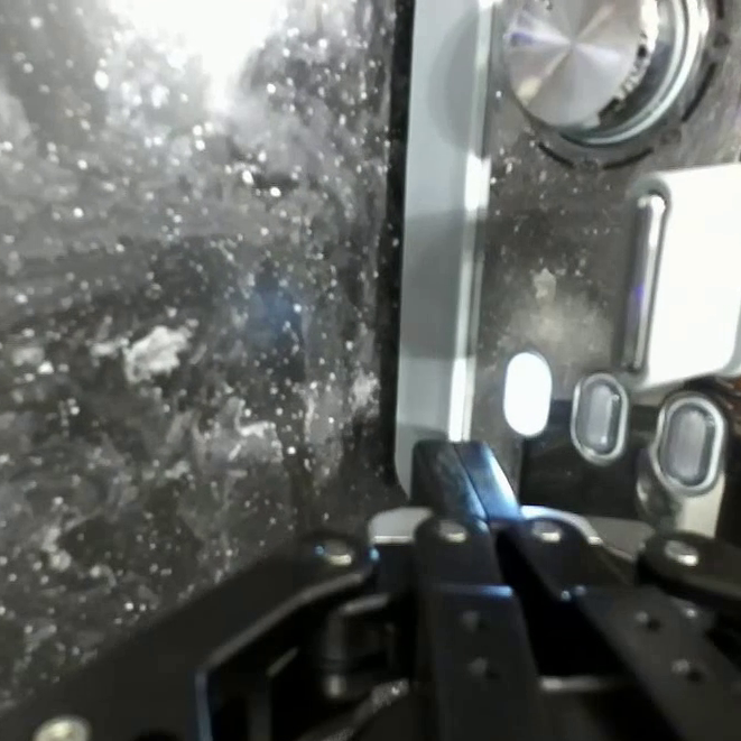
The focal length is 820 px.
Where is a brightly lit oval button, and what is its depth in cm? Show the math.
Pixel: (529, 392)
Opposite edges: (528, 351), (528, 437)
Apparent span = 437 - 351 = 86 px
Real span ≈ 1.7 cm
Depth = focal length × real span / apparent span = 820 × 1.7 / 86 = 16.2 cm
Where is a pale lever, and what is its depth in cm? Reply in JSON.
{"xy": [707, 268], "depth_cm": 11.6}
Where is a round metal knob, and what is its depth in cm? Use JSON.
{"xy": [573, 61], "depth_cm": 13.0}
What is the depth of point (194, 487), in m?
0.178
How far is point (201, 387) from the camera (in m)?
0.172
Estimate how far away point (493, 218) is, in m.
0.162
